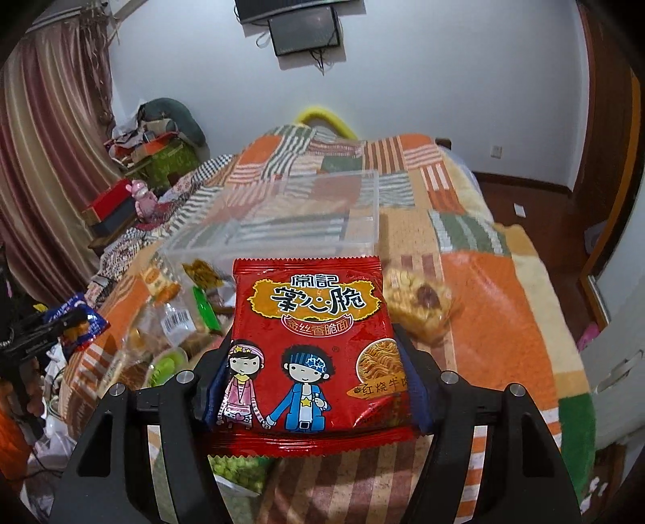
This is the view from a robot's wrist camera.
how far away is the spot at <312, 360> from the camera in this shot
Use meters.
0.091 meters
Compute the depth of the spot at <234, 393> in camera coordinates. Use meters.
0.075 meters
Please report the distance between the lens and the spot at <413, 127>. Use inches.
53.2 inches
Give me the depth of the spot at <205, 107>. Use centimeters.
142.6 centimeters
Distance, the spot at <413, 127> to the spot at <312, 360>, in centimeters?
170.1 centimeters
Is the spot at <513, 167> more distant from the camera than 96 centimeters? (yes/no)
Yes
